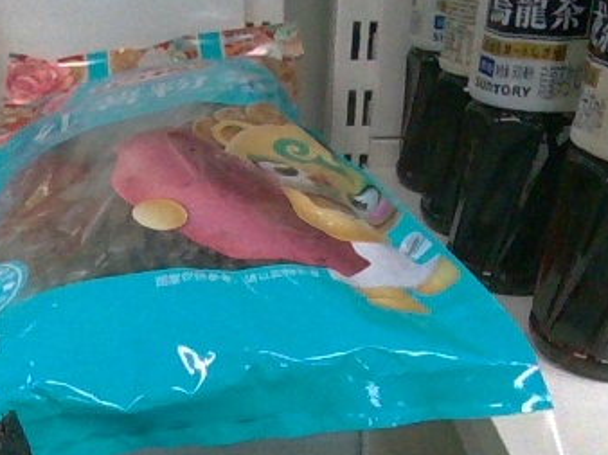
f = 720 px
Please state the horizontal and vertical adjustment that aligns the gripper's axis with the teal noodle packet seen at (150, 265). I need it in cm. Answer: 4.2 cm left, 3.9 cm down
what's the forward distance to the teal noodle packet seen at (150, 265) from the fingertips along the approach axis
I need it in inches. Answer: 4.9 in
